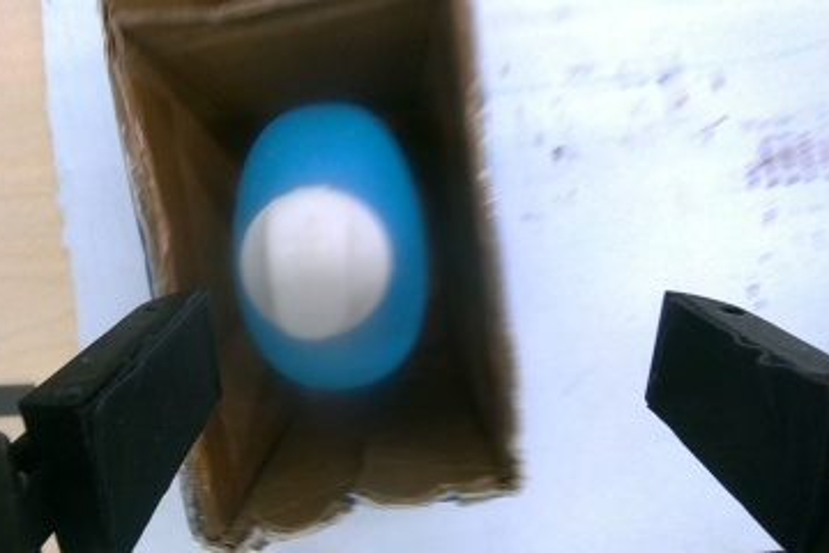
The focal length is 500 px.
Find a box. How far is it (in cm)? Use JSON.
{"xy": [302, 452], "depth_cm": 19.0}
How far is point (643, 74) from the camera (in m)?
0.29
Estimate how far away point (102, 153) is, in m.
0.31
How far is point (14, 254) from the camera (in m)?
0.32
